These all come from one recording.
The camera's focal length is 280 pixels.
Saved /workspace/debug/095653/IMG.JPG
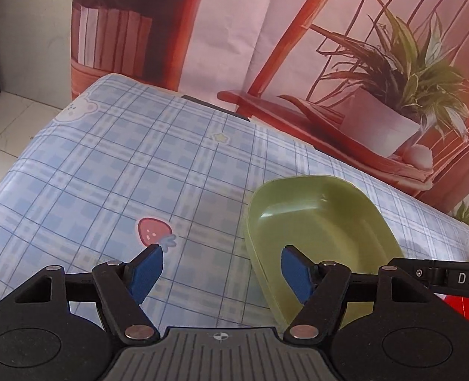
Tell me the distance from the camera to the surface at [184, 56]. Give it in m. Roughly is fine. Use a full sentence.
The depth of the surface at [184, 56] is 0.35 meters.
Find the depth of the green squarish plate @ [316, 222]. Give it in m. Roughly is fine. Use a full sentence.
In this image, the depth of the green squarish plate @ [316, 222] is roughly 0.23 meters.
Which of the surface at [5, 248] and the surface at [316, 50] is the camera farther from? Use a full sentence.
Of the surface at [5, 248] and the surface at [316, 50], the more distant from the viewpoint is the surface at [316, 50].
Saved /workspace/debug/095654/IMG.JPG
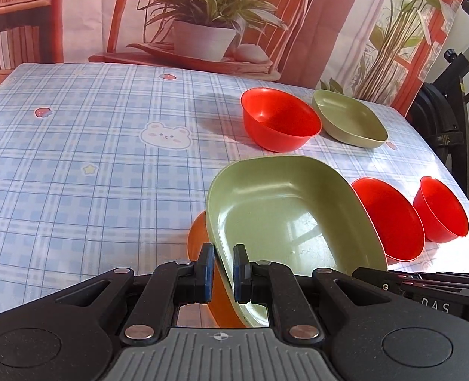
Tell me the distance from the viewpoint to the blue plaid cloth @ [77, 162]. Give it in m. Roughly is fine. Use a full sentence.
The distance from the camera to the blue plaid cloth @ [77, 162] comes out to 0.28 meters.
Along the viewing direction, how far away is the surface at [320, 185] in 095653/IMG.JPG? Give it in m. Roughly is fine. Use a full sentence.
Looking through the camera, the surface at [320, 185] in 095653/IMG.JPG is about 0.23 meters away.
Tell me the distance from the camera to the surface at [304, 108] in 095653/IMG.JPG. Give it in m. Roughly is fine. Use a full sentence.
In camera coordinates, the surface at [304, 108] in 095653/IMG.JPG has a depth of 0.40 meters.
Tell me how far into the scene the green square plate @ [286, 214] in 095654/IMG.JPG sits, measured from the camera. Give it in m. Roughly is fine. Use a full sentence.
Looking through the camera, the green square plate @ [286, 214] in 095654/IMG.JPG is about 0.22 meters away.
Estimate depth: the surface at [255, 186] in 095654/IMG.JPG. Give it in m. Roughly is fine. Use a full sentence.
The camera sees the surface at [255, 186] in 095654/IMG.JPG at a depth of 0.22 meters.
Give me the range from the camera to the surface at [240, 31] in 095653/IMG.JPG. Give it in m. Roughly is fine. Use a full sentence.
The range from the camera to the surface at [240, 31] in 095653/IMG.JPG is 0.32 meters.
